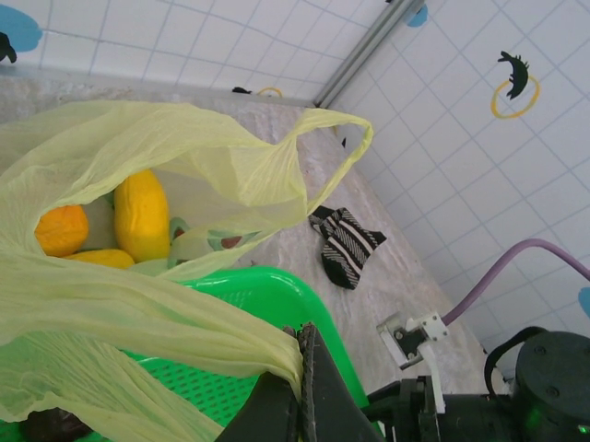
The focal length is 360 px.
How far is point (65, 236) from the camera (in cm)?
30.9
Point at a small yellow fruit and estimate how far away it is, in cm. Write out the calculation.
Location: (142, 235)
Endpoints: (114, 216), (167, 215)
Apparent size = √((167 − 114)² + (216 − 215)²) = 53 px
Actual size ≈ 5.1 cm
Depth = focal length × actual size ÷ apparent size = 360 × 5.1 ÷ 53 = 34.6 cm
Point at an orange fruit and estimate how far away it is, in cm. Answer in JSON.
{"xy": [62, 229], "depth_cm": 30.7}
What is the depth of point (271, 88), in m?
0.768
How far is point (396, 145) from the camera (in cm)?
79.8
